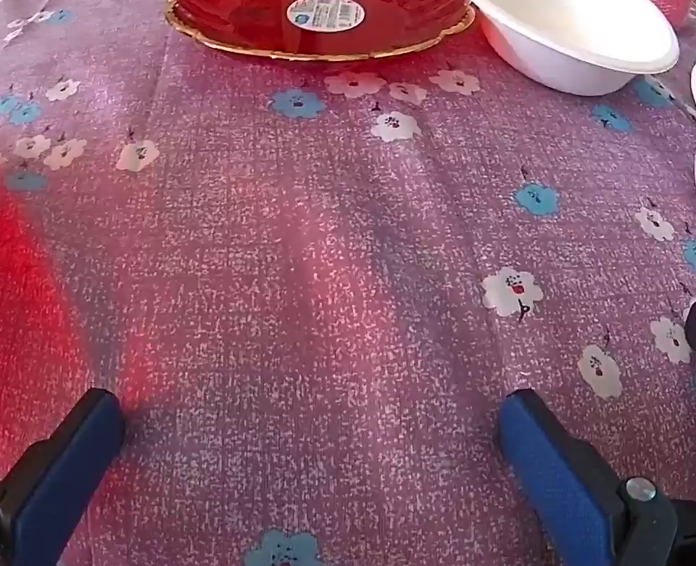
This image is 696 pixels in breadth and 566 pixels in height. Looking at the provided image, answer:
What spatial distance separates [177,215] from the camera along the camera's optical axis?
0.144m

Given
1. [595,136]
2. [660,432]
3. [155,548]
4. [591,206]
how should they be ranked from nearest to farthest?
[155,548] → [660,432] → [591,206] → [595,136]

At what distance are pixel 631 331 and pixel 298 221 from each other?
122mm

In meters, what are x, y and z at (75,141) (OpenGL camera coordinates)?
(-0.120, 0.062, -0.163)

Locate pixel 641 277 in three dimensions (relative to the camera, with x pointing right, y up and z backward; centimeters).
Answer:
(11.2, 0.1, -14.3)

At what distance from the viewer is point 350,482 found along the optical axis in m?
0.103

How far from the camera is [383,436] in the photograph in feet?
0.361

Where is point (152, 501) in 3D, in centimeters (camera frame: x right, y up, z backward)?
(-4.8, -5.6, -9.6)

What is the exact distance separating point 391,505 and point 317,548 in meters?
0.021

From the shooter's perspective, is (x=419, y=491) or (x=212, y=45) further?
(x=212, y=45)

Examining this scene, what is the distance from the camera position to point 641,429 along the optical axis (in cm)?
11.3

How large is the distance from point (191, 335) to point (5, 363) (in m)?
0.065

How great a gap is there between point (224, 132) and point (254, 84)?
0.036m

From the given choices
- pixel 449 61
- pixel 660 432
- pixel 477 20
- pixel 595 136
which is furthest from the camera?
pixel 477 20

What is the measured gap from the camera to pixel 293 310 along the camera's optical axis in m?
0.128

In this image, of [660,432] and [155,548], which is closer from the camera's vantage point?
[155,548]

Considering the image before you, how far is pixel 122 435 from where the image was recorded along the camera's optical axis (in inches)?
3.98

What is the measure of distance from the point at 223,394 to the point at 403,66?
17.3 cm

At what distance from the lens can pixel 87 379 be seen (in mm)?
111

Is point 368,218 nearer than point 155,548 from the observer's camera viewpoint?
No

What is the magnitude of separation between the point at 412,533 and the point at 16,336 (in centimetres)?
13.2

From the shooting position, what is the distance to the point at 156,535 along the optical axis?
0.299ft

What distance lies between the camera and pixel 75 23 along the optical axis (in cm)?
23.2
